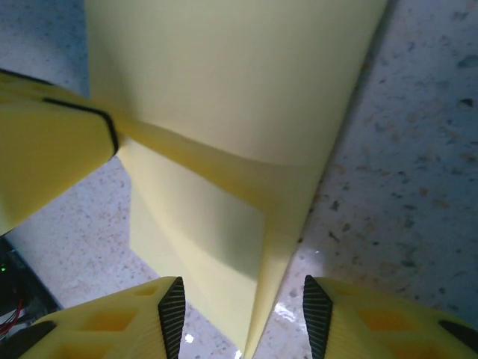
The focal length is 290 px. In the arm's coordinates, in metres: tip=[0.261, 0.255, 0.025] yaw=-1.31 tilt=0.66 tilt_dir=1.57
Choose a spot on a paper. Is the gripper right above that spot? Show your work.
Paper: at (239, 90)
Going straight down, the gripper lands at: (275, 264)
Offset right in the picture ≈ -0.012 m
Offset up in the picture ≈ 0.061 m
Picture right, in the arm's axes = (cos(yaw), sin(yaw)) = (cos(-1.31), sin(-1.31)) = (0.258, -0.966)
Picture up, in the arm's axes = (-sin(yaw), cos(yaw)) = (0.966, 0.258)
Move = offset right × picture right + offset up × picture up = -0.012 × (0.258, -0.966) + 0.061 × (0.966, 0.258) = (0.056, 0.027) m
Target = tip + move = (0.261, 0.255) + (0.056, 0.027) = (0.317, 0.282) m
Distance to move = √(0.056² + 0.027²) = 0.062 m
Lined up (within 0.02 m)? 0.062 ≥ 0.02, so no
